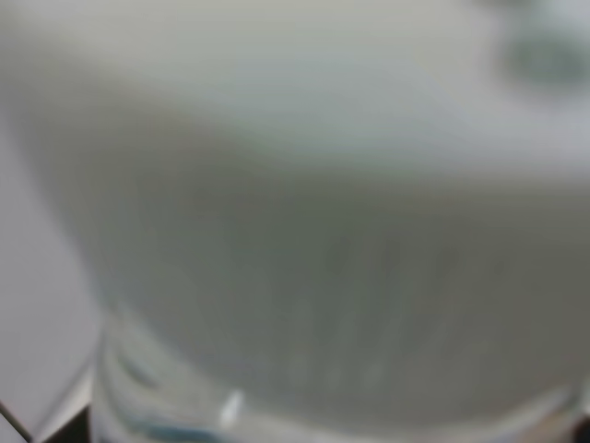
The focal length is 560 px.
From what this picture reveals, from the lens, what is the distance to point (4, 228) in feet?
1.05

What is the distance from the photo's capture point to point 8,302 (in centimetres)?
31.8

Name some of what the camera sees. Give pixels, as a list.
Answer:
- bottle (304,250)

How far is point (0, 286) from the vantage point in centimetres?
31.9

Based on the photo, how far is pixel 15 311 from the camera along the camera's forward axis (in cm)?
31.7
